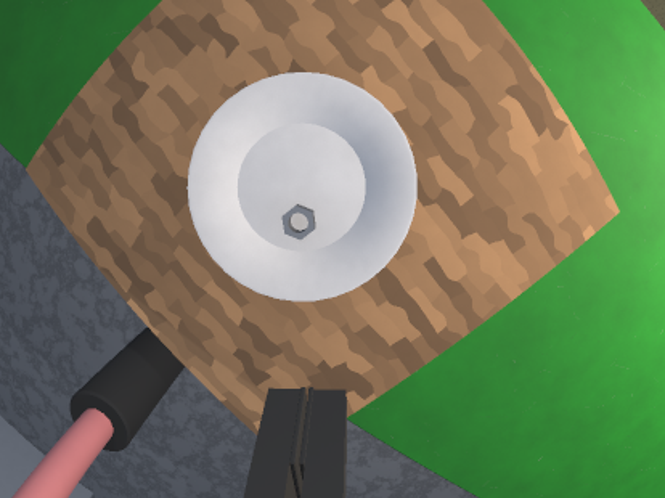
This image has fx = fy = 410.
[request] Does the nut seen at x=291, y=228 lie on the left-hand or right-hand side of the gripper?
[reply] left
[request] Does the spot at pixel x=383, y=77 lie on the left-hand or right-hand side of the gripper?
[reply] right
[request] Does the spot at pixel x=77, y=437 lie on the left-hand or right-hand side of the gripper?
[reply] left
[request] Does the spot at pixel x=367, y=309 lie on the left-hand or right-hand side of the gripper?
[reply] right
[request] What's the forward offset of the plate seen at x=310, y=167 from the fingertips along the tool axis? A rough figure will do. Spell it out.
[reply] ten inches
